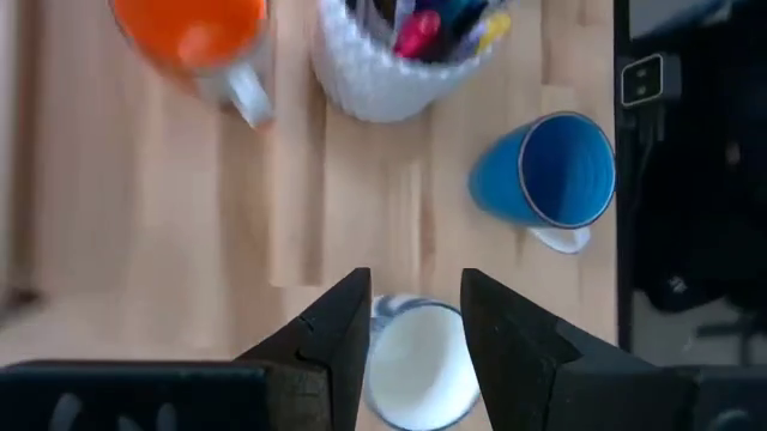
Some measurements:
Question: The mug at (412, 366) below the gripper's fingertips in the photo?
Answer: yes

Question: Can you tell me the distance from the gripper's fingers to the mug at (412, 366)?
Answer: 15.5 cm

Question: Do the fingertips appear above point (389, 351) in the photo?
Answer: yes

